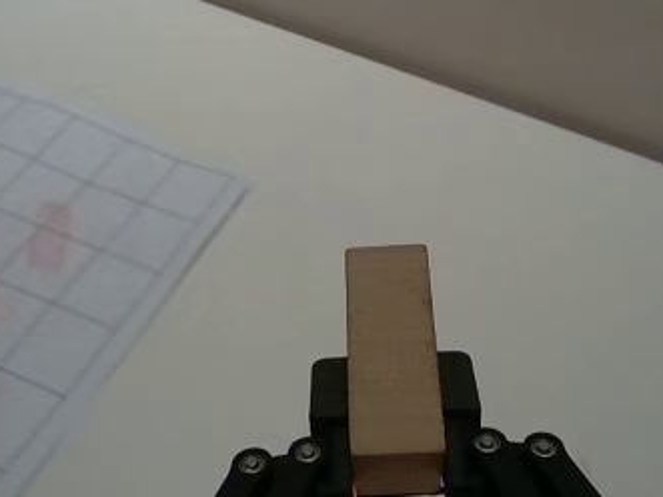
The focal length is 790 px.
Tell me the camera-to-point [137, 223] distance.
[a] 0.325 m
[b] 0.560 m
[a] 0.325 m

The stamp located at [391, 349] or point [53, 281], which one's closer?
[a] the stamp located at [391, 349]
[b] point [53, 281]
[a] the stamp located at [391, 349]

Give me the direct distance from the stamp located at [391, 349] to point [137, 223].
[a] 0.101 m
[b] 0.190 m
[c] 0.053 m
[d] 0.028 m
[b] 0.190 m

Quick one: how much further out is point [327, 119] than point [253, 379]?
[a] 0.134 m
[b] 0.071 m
[b] 0.071 m

